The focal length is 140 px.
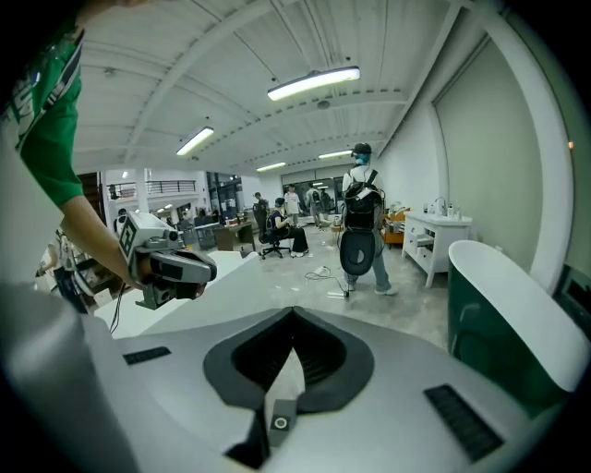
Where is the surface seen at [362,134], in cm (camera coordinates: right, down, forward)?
(189.4, -298.6, 316.6)

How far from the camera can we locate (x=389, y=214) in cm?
326.6

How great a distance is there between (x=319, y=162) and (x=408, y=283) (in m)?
4.407

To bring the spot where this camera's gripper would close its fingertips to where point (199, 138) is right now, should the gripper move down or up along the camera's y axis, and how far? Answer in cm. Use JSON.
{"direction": "up", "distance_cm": 194.6}

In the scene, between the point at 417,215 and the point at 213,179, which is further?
the point at 213,179

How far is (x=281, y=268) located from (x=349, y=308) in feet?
4.392

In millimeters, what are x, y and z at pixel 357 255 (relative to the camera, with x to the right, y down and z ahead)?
(571, 137, 1210)

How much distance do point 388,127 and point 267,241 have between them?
4.071 metres

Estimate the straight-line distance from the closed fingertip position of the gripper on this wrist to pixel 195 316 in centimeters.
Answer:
97.9

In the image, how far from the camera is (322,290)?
1.593m

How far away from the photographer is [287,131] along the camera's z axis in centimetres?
292.6

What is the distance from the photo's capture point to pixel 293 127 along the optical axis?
2771 mm

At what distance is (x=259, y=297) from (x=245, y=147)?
3955 mm

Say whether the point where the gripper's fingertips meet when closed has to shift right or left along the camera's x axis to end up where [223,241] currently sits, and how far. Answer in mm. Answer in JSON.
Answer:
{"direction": "left", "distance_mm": 1494}

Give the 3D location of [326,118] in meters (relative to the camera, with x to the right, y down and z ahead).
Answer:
(0.681, -2.651, 2.446)

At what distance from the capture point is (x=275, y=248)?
2956 millimetres

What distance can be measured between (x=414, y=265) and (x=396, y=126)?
2938 mm

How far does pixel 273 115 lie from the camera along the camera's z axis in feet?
7.135

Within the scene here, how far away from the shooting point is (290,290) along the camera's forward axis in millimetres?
1669

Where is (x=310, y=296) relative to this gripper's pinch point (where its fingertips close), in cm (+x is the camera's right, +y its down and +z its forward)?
(18.4, 57.9, 141.4)

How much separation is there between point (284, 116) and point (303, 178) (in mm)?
2522

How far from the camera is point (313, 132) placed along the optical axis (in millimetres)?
3097

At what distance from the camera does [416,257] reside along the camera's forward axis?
1.520 metres

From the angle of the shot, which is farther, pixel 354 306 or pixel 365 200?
pixel 354 306

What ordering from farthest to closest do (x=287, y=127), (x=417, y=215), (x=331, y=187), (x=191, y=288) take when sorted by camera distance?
(x=331, y=187) → (x=287, y=127) → (x=417, y=215) → (x=191, y=288)

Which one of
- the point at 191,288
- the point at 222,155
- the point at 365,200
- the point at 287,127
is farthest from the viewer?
the point at 222,155

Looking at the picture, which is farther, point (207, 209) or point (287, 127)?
point (207, 209)
